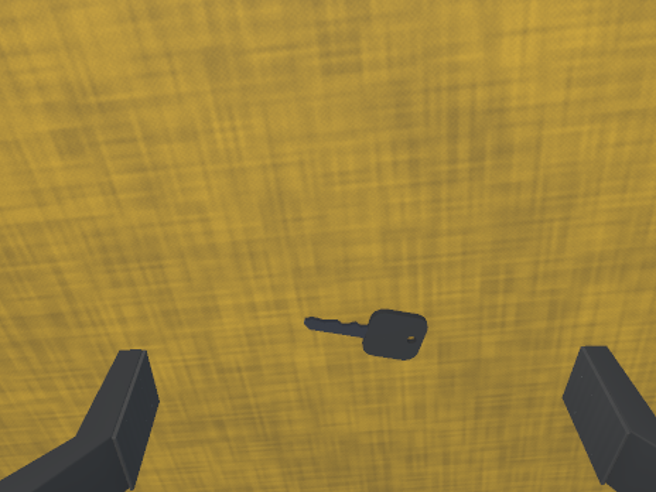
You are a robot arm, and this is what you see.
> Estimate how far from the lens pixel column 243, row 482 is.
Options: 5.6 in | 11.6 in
11.6 in
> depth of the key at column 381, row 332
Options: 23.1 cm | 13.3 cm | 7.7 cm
23.1 cm
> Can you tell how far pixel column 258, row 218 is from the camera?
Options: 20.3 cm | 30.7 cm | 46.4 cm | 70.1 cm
20.3 cm
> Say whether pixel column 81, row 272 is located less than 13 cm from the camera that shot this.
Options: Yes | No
No
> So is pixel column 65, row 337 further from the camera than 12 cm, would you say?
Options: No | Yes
Yes
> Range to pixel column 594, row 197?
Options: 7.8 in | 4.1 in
7.8 in
